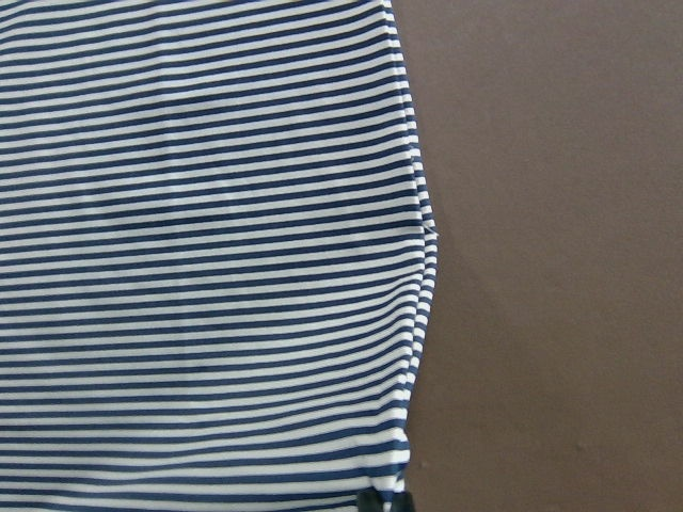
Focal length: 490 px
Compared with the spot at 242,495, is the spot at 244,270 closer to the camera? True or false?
False

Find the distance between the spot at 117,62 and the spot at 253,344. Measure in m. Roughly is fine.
0.16

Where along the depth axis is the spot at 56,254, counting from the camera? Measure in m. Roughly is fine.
0.25

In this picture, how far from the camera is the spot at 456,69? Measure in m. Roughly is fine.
0.22

